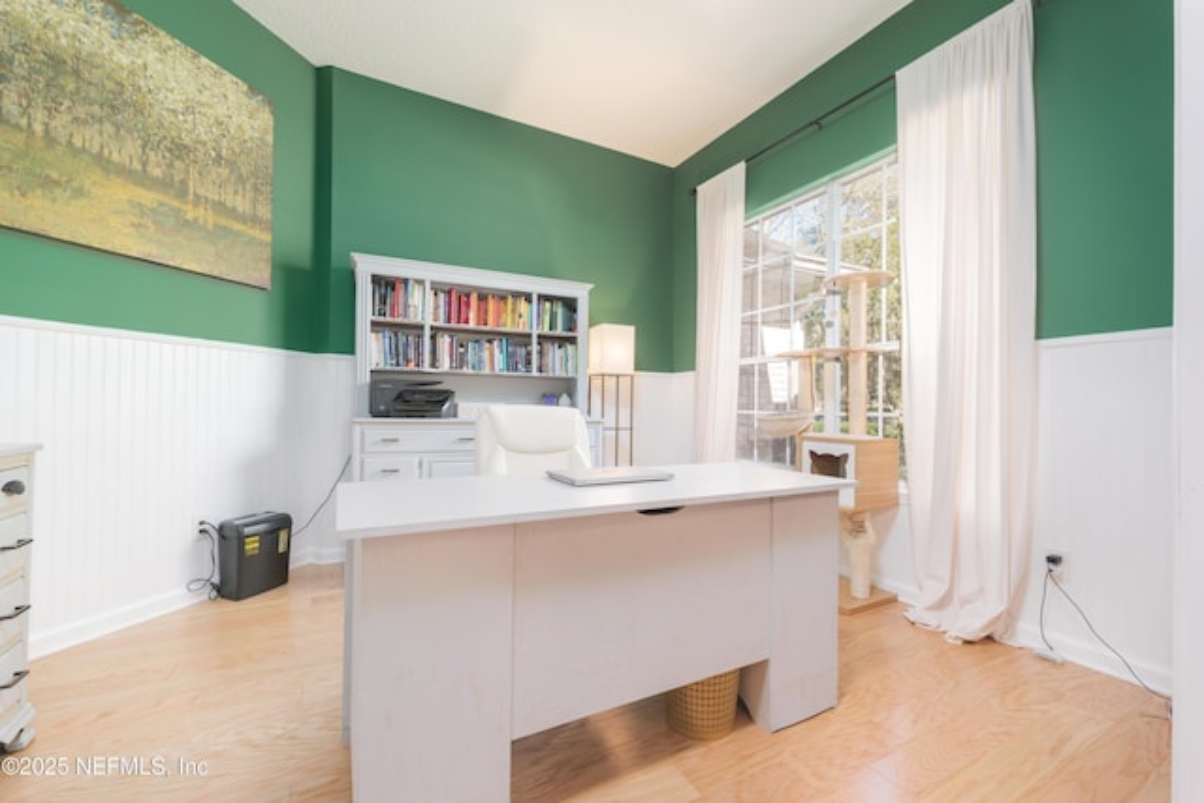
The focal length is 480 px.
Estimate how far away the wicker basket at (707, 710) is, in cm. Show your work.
Opposite edges: (665, 705), (737, 705)
Physical size: about 20.8 cm
Apparent size = 737 - 665 = 72 px
Depth = focal length * physical size / apparent size = 480 * 20.8 / 72 = 138.7 cm
